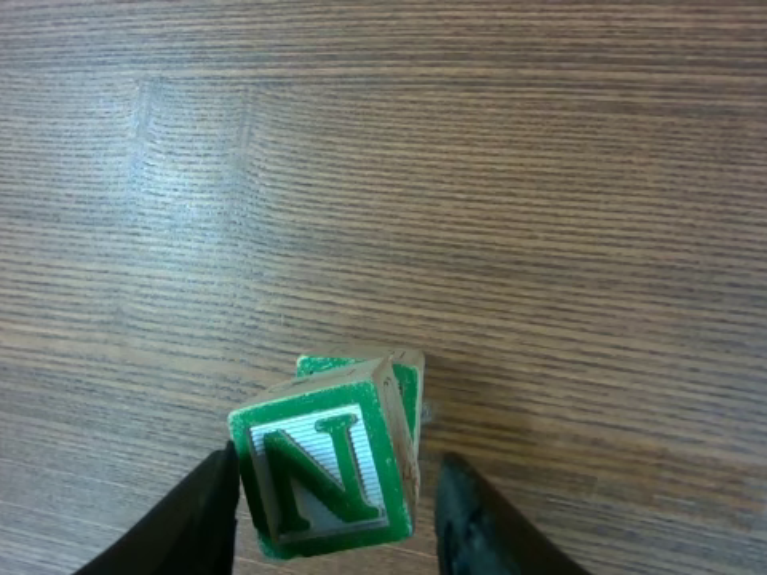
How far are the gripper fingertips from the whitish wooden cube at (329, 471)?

4 millimeters.

